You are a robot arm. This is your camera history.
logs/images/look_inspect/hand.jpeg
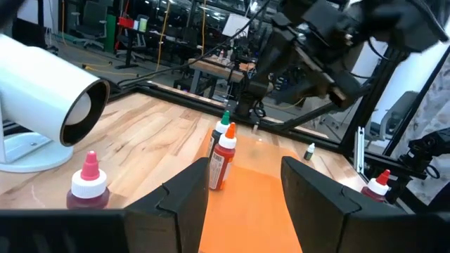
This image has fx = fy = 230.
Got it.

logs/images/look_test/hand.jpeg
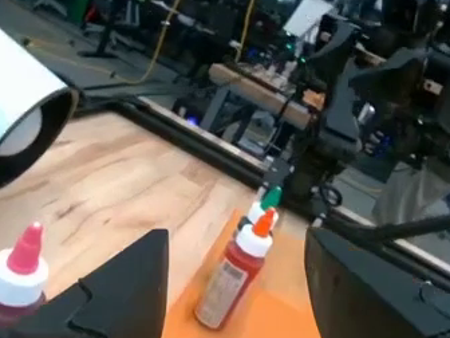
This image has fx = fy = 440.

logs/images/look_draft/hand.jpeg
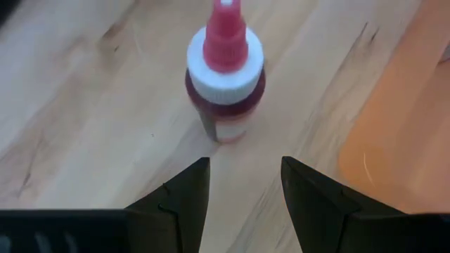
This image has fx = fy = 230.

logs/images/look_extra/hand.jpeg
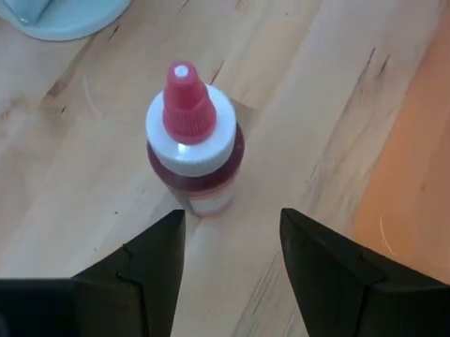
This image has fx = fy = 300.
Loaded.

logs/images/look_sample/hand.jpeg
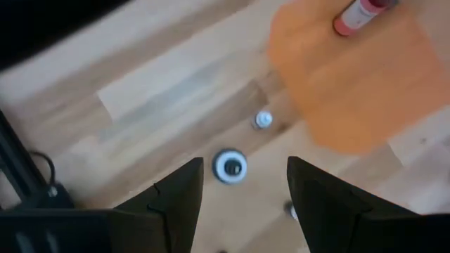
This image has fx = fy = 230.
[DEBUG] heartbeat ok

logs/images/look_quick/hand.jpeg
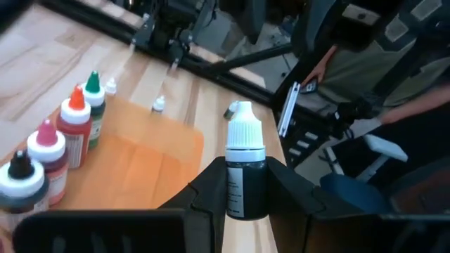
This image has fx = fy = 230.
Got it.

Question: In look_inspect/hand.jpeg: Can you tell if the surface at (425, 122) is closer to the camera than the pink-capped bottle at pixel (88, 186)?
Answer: no

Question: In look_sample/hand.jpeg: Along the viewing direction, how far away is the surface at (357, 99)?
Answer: ~0.32 m

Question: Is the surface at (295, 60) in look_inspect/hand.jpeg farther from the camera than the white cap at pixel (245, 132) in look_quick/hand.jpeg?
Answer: yes

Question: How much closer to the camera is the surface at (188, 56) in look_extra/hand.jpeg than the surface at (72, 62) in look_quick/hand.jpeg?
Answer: 0.22 m

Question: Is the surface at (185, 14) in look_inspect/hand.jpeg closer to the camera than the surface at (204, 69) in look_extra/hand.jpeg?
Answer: no

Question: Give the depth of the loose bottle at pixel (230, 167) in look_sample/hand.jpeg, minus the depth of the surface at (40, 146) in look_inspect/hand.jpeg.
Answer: -0.15 m

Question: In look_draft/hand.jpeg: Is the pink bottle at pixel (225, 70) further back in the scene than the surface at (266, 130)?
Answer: no

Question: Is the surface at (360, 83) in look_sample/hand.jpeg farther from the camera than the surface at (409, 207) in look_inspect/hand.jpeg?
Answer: no

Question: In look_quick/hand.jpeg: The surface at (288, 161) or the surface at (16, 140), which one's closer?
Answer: the surface at (16, 140)

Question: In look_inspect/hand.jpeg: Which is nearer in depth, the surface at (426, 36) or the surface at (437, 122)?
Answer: the surface at (426, 36)

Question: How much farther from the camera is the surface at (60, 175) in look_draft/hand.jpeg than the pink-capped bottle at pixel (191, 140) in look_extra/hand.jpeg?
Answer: 0.08 m

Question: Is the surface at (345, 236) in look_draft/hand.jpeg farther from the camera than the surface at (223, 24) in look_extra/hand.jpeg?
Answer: no

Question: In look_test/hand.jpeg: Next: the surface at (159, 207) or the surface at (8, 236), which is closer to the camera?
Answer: the surface at (8, 236)

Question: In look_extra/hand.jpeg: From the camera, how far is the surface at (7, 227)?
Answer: ~0.17 m

